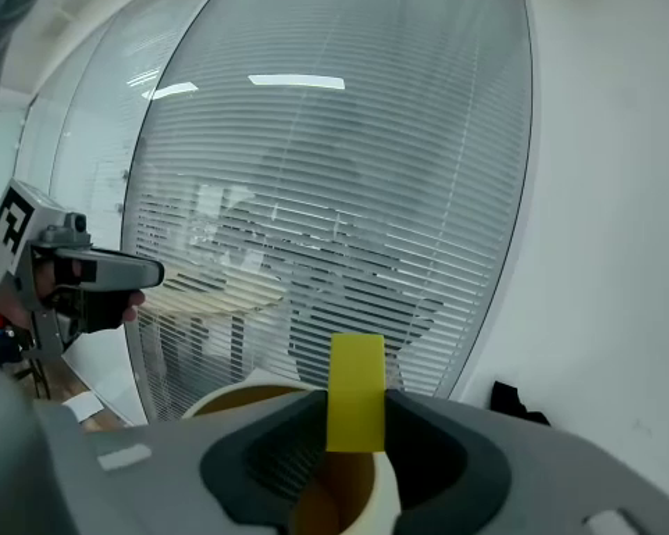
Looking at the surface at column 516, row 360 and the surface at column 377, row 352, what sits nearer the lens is the surface at column 377, row 352.
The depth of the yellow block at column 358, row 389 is 11 centimetres.
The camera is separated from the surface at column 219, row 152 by 48 centimetres.
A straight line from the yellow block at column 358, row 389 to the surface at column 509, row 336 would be 52 centimetres long.
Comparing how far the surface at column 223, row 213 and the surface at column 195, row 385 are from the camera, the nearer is the surface at column 223, row 213.
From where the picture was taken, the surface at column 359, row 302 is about 49 centimetres away.
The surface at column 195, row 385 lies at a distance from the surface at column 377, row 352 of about 76 centimetres.
